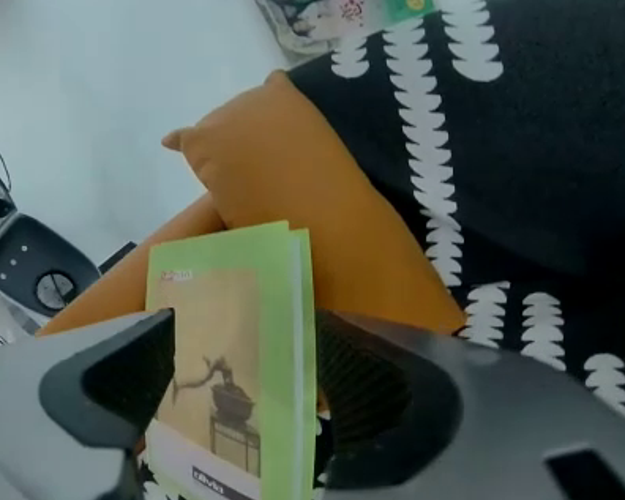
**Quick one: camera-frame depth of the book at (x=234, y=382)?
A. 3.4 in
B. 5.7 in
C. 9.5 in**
B

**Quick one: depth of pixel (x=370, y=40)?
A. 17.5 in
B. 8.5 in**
B

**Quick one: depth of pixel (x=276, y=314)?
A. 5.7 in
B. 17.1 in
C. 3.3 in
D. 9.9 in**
A

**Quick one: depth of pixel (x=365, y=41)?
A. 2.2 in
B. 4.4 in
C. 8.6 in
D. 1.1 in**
C

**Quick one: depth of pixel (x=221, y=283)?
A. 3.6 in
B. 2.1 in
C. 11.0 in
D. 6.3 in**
D

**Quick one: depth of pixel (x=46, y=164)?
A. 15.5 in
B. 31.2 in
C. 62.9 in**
B

